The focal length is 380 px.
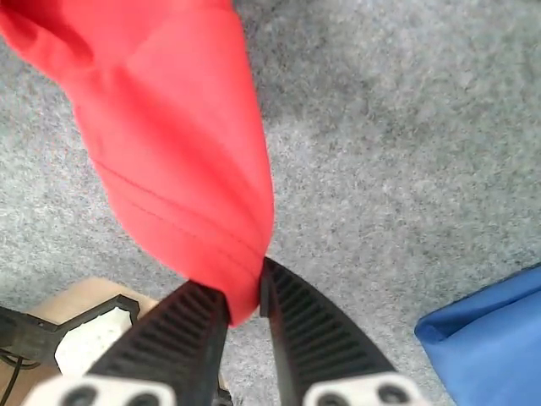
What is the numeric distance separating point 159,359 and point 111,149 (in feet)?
0.259

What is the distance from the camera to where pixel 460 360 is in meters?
0.223

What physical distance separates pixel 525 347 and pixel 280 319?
198 mm

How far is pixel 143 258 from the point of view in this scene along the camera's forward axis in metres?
0.238

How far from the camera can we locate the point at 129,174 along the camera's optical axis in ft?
0.435

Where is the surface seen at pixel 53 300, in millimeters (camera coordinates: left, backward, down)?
(145, -261, 68)

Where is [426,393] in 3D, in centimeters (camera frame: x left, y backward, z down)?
(-11.7, -28.3, 14.3)

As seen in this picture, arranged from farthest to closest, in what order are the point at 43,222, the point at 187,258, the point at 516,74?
the point at 43,222 > the point at 516,74 > the point at 187,258

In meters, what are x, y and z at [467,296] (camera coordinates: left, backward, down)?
(-0.123, -0.237, 0.060)

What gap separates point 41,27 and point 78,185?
91 mm

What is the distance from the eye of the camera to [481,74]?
183 millimetres

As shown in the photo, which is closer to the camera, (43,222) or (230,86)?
(230,86)

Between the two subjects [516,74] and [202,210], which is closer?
[202,210]

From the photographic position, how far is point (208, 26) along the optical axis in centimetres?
13.0

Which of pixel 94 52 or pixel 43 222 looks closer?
pixel 94 52

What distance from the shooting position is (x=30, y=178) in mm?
216

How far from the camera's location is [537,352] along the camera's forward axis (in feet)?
0.749

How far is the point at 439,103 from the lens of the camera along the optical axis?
0.621 feet

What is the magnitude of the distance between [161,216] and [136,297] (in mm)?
148

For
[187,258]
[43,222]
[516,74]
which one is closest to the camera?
[187,258]

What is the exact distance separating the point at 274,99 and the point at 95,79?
3.27 inches

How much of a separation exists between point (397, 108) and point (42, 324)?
27.1cm

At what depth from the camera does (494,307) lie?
0.224 meters
